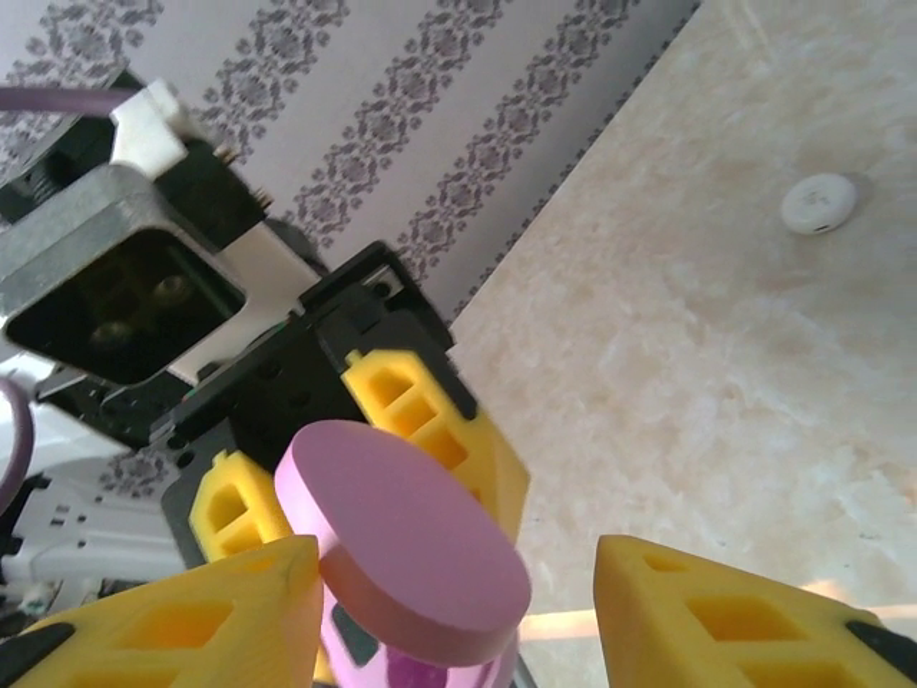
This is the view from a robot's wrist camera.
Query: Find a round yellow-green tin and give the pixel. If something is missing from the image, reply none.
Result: none
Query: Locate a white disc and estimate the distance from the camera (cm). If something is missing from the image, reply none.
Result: column 820, row 201, 41.8 cm
